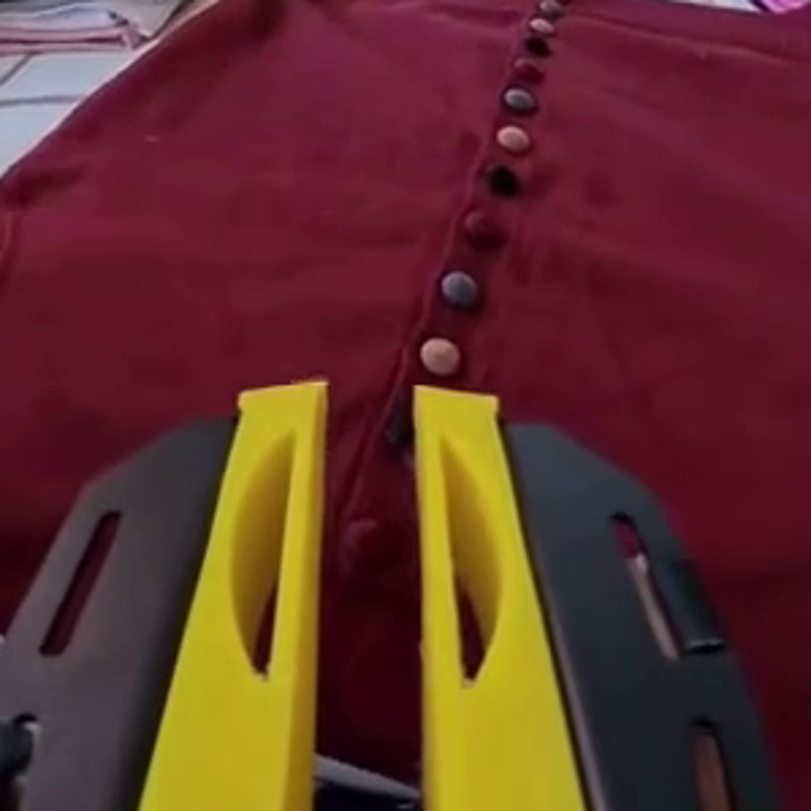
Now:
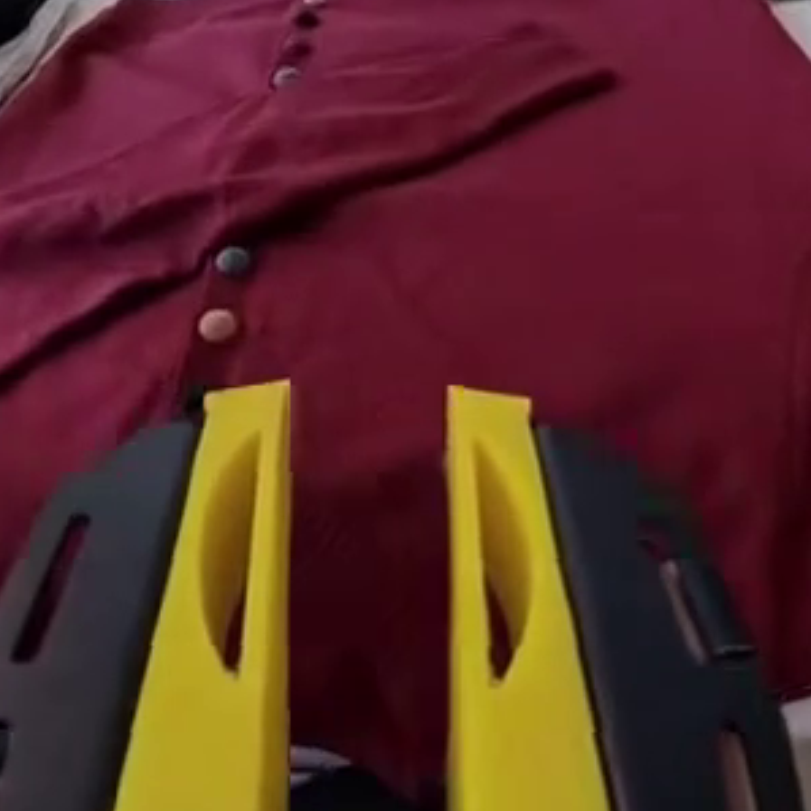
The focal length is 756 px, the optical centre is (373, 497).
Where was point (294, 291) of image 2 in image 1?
[517, 343]
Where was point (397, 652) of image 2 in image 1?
hidden
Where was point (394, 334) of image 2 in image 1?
[620, 426]
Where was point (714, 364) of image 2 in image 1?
out of view
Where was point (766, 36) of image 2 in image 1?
out of view
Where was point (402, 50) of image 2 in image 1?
[636, 116]
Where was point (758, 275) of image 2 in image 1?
out of view
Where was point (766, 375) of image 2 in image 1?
out of view
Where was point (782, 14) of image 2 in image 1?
out of view
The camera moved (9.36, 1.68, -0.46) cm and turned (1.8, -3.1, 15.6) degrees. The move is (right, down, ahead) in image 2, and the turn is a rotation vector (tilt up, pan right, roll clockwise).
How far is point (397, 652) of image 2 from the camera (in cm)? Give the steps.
Same point in image 1: hidden, so can't triangulate
Estimated depth ≈ 26.4 cm
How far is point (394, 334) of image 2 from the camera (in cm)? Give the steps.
Same point in image 1: (620, 426)
Lens distortion: small
Corrected for the turn = (620, 426) rotated by (-1.8, 3.1, -15.6) degrees = (639, 378)
Disparity in x = 639 − 394 = 245 px
Pixels from centre = 639 − 373 = 266 px
Depth = (focal length × move right − pixels from centre × move ahead) / disparity = (756 × 9.36 − 266 × (-0.46)) / 245 = (7076.16 − (-122.36)) / 245 = 7198.52 / 245 = 29.4 cm
